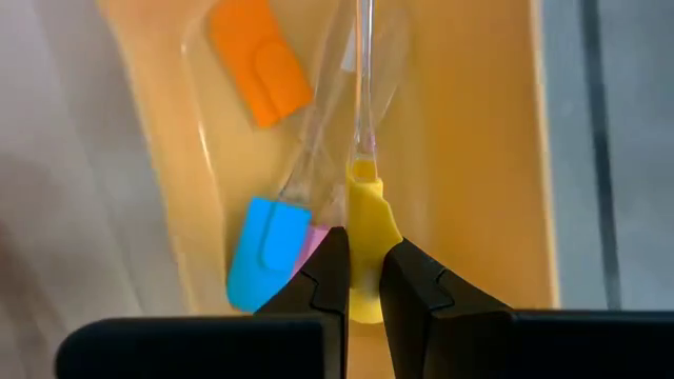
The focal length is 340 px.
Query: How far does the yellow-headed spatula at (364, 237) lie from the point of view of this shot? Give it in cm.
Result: roughly 9.0 cm
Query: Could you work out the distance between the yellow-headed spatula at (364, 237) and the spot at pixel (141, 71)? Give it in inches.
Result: roughly 5.6 in
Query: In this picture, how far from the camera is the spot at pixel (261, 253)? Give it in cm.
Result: roughly 17.1 cm
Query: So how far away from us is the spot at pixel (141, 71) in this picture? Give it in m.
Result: roughly 0.164 m
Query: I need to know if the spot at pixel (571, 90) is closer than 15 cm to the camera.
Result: no
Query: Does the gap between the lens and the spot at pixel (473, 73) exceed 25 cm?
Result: no
